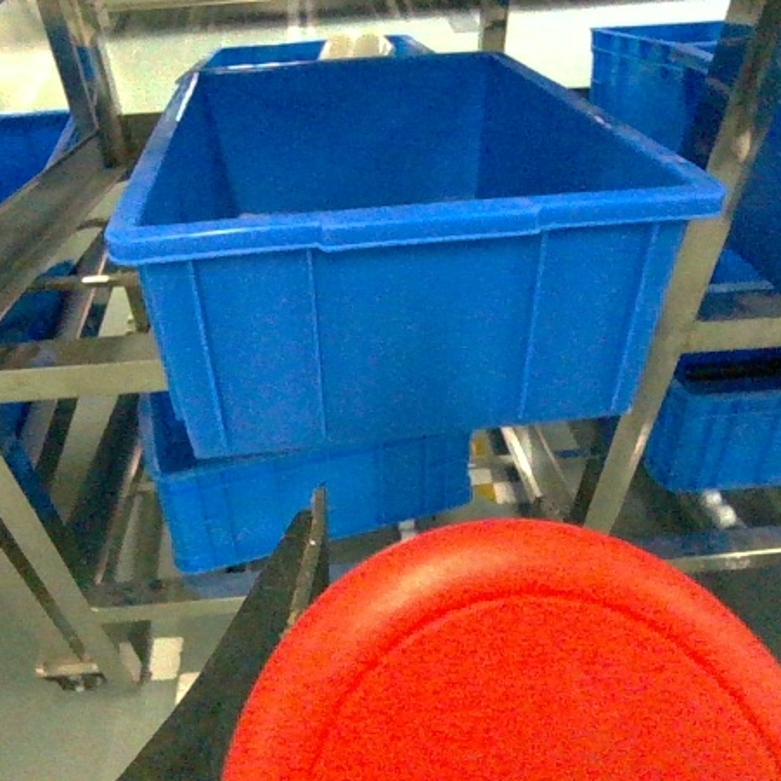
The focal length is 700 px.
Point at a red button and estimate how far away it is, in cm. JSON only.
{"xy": [529, 660], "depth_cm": 6.7}
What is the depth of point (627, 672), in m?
0.066
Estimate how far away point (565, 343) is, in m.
0.450
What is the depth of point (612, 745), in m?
0.065
